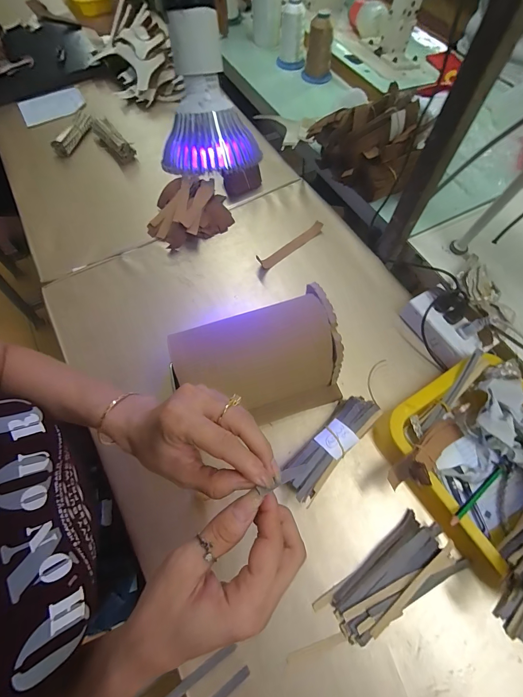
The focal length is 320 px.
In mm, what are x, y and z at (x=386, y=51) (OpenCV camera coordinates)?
(288, -679, 737)

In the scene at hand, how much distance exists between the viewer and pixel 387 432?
0.424 m

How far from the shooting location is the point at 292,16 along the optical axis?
27.35 inches

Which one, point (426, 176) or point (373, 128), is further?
point (373, 128)

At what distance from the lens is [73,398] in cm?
29.9

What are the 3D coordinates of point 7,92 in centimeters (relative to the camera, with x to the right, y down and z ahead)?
(-60.5, -61.0, 77.2)

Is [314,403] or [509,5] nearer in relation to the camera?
[509,5]

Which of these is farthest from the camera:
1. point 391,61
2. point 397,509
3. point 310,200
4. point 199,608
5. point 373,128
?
point 391,61

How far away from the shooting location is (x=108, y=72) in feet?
2.610

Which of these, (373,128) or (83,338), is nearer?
(83,338)

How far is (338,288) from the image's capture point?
1.786 feet

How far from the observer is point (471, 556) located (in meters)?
0.352

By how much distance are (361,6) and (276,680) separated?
1.252 meters

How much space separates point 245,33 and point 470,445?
110.1 centimetres

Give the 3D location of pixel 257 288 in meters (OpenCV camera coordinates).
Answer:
(-0.006, -0.101, 0.538)

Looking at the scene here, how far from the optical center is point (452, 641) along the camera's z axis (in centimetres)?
33.1

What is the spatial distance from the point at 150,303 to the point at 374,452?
405 mm

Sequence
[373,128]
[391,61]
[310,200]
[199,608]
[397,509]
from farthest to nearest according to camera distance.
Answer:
1. [391,61]
2. [310,200]
3. [373,128]
4. [397,509]
5. [199,608]

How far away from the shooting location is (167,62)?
71.9 centimetres

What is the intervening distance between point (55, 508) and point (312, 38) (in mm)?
951

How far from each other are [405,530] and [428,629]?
97 mm

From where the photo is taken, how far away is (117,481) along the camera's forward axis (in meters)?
0.405

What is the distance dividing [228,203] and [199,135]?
0.379m
